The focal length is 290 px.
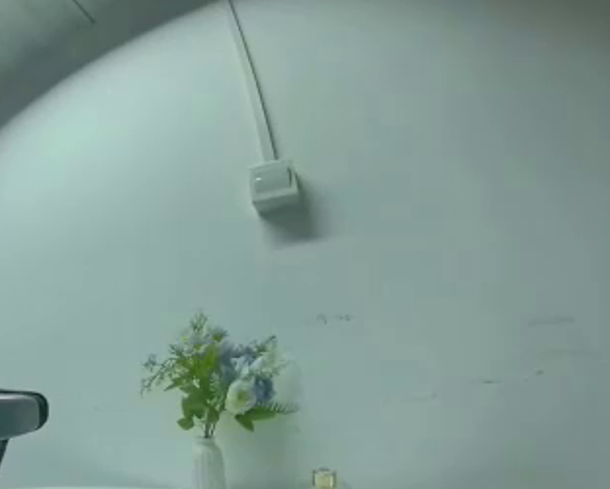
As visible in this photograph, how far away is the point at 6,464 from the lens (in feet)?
1.334

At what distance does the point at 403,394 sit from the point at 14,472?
1085 mm

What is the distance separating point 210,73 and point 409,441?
98.0cm

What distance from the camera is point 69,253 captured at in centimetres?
64.3

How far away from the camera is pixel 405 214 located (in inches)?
23.51

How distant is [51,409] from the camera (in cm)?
48.1

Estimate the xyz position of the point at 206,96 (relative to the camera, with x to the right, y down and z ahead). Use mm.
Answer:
(-233, -405, 771)

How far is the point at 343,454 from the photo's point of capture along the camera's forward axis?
1.440 feet

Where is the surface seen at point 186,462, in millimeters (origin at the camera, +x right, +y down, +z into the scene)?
(-210, 425, 440)

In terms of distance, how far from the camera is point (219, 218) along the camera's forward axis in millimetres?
625

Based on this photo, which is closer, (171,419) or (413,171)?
(171,419)

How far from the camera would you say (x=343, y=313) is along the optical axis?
533mm

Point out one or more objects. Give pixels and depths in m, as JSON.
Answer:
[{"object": "vase", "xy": [206, 472], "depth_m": 0.371}, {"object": "bottle", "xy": [327, 488], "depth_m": 0.301}]

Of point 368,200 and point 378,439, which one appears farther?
point 368,200

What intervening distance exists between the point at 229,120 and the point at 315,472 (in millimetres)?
746

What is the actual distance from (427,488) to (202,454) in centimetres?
40.0

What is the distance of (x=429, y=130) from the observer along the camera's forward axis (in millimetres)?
667
